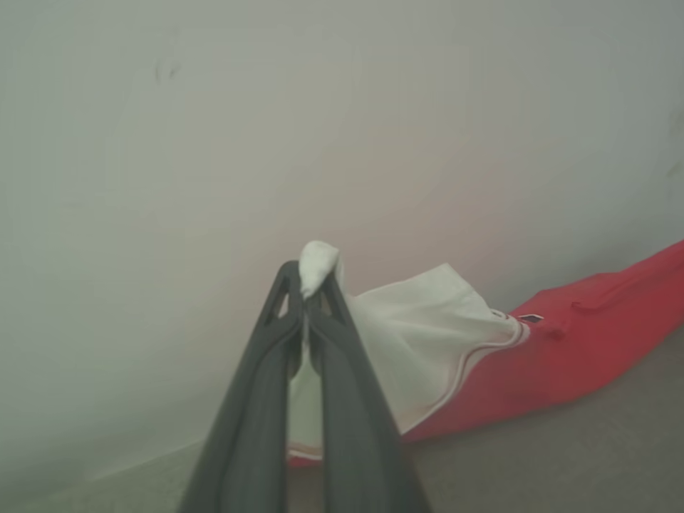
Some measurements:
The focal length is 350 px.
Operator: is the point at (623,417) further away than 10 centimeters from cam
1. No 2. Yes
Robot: 2. Yes
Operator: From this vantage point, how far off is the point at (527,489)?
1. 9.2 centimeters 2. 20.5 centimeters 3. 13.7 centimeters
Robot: 2. 20.5 centimeters
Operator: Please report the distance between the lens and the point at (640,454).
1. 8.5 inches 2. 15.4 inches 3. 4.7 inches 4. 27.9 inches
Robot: 1. 8.5 inches
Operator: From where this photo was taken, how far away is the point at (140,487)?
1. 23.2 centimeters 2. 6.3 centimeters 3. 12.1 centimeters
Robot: 1. 23.2 centimeters
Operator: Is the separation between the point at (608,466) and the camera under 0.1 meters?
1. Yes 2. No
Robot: 2. No
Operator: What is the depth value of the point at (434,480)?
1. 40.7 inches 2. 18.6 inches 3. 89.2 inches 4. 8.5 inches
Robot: 4. 8.5 inches
